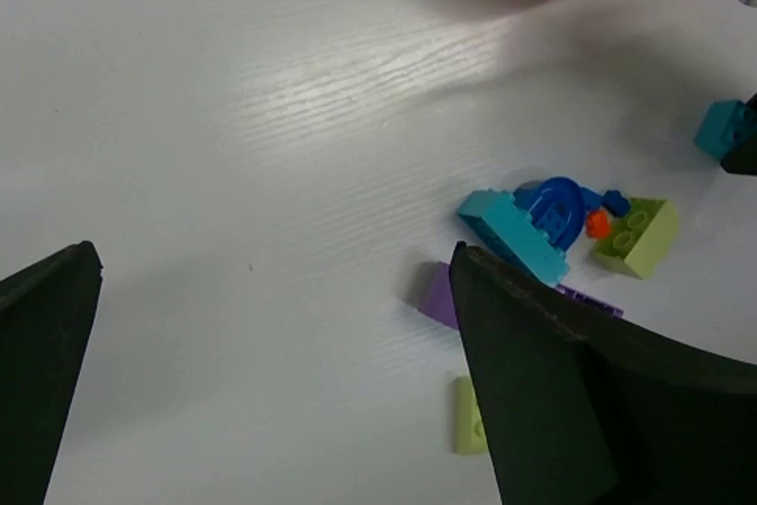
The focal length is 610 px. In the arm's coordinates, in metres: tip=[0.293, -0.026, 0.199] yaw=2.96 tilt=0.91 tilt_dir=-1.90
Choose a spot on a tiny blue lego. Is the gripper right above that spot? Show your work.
Tiny blue lego: pixel (729, 122)
Spot straight below the gripper: (224, 224)
Error right in the picture: about 0.318 m
Error up in the picture: about 0.059 m
Picture right, in the arm's axes = (cos(yaw), sin(yaw)) = (cos(2.96), sin(2.96)) = (-0.984, 0.181)
Picture up, in the arm's axes = (-sin(yaw), cos(yaw)) = (-0.181, -0.984)
Move = error right * picture right + error up * picture up = 0.318 * (-0.984, 0.181) + 0.059 * (-0.181, -0.984) = (-0.324, 0.000) m
Target = tip + move = (0.293, -0.026) + (-0.324, 0.000) = (-0.031, -0.026) m
Length of the move = sqrt((-0.324)^2 + 0.000^2) = 0.324 m
Lined up (within 0.02 m)? 0.324 >= 0.02, so no
